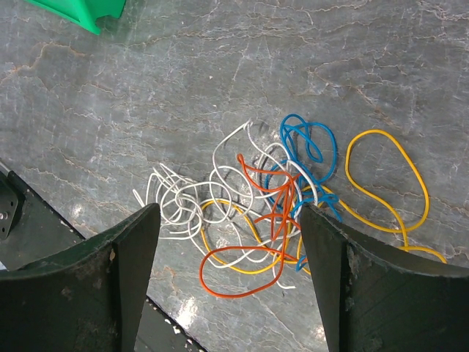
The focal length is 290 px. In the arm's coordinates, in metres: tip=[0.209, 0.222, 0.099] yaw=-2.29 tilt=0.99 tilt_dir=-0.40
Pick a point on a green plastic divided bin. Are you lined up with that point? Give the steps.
Green plastic divided bin: at (83, 12)
Where the gripper would land if lowered straight down: (275, 202)
Offset right in the picture ≈ -0.164 m
Offset up in the picture ≈ 0.171 m
Picture right, in the arm's axes = (cos(yaw), sin(yaw)) = (cos(-2.29), sin(-2.29)) = (-0.659, -0.752)
Picture up, in the arm's axes = (-sin(yaw), cos(yaw)) = (0.752, -0.659)
Move = offset right × picture right + offset up × picture up = -0.164 × (-0.659, -0.752) + 0.171 × (0.752, -0.659) = (0.237, 0.011) m
New position = tip + move = (0.209, 0.222) + (0.237, 0.011) = (0.446, 0.233) m
Length of the move = √(0.237² + 0.011²) = 0.237 m
Lined up (within 0.02 m)? 0.237 ≥ 0.02, so no
